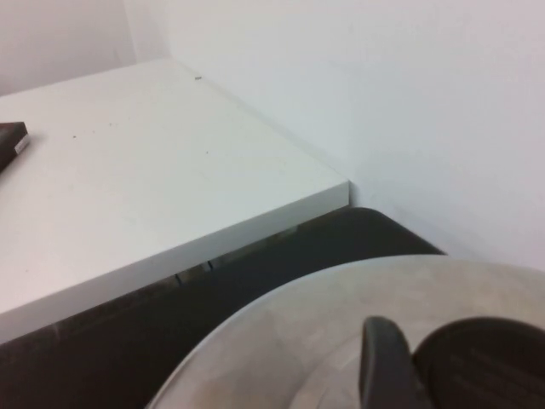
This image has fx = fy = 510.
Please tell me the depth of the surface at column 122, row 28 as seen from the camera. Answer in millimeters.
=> 1102 millimeters
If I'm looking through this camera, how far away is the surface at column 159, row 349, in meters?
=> 0.38 meters
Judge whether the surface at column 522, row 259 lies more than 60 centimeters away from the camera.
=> no
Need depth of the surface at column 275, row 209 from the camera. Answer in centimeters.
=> 54 centimeters
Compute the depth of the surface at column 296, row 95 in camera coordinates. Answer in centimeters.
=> 60 centimeters
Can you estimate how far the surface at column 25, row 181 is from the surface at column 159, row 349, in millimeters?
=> 356 millimeters
